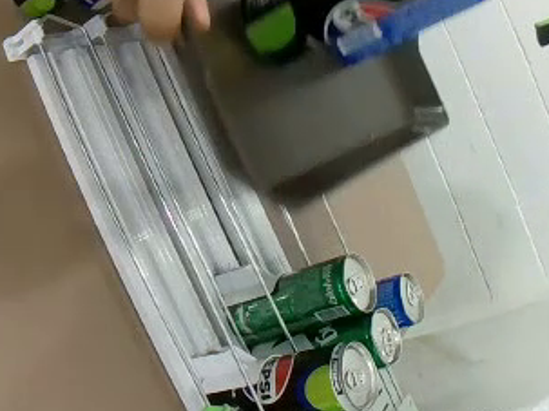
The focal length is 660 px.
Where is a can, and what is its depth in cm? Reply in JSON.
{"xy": [332, 290], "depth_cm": 51.8}
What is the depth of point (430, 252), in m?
1.076
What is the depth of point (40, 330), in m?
0.425
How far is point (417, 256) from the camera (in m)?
1.019
